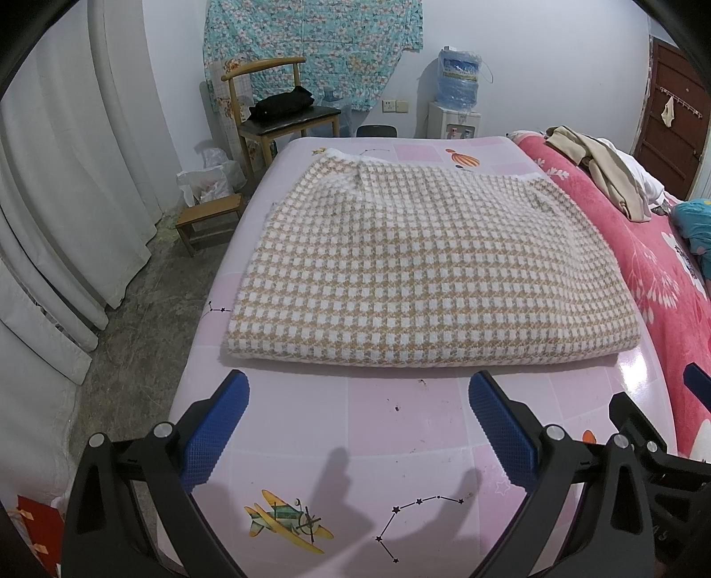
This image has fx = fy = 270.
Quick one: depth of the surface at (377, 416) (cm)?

About 20.8 centimetres

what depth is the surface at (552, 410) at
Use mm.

About 199 millimetres

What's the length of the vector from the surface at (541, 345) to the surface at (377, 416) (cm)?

About 16.4 centimetres

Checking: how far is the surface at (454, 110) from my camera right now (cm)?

About 132.4 centimetres

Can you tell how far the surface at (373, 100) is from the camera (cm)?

About 140.8 centimetres

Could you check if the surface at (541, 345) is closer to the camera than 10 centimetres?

No

